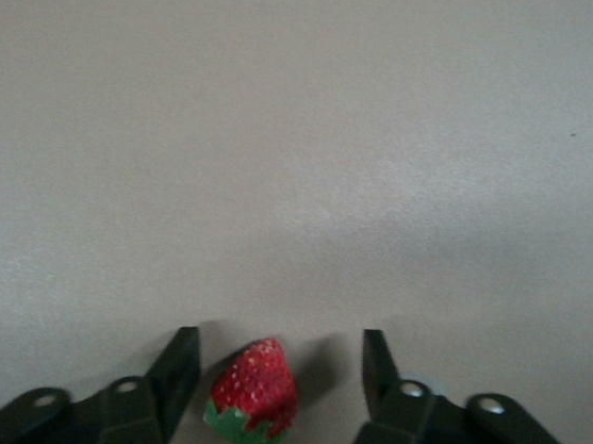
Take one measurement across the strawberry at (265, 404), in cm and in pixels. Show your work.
Actual size ~ 3.1 cm
Opposite edges: (227, 368), (289, 426)
Apparent size = sqrt((289 - 227)**2 + (426 - 368)**2) = 85 px
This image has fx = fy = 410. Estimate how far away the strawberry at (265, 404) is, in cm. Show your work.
Distance = focal length * actual size / apparent size = 410 * 3.1 / 85 = 15.0 cm
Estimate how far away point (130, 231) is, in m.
0.16
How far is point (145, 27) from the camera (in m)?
0.17
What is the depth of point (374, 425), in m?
0.09
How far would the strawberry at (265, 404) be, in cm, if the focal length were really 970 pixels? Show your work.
Distance = focal length * actual size / apparent size = 970 * 3.1 / 85 = 35.4 cm
